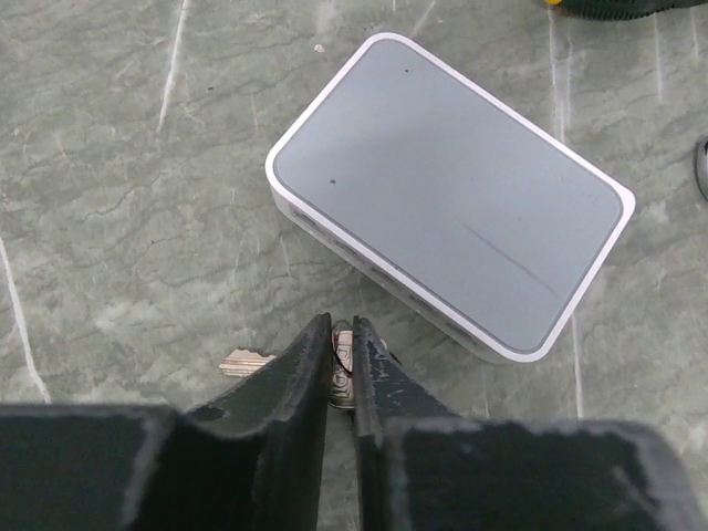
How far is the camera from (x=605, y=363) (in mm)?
161

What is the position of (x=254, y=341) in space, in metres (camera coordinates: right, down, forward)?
(-0.032, 0.025, 0.157)

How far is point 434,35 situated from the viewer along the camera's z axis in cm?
18.6

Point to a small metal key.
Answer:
(342, 356)

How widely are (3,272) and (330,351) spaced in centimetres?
12.0

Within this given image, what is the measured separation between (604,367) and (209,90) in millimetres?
171

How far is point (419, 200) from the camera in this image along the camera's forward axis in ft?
0.484

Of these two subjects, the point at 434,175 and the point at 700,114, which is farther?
the point at 700,114

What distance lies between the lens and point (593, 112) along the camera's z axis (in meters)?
0.183

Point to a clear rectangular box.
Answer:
[448,249]

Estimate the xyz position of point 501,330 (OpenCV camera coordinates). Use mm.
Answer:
(44, 19, 140)

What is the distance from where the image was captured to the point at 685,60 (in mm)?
190

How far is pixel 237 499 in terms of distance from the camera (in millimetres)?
44

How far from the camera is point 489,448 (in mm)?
33

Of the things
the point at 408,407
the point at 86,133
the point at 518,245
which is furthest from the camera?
the point at 86,133

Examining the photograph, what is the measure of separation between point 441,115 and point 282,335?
88 millimetres

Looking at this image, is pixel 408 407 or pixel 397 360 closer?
pixel 408 407

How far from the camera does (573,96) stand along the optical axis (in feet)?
0.602

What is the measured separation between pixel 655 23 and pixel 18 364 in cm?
26.9
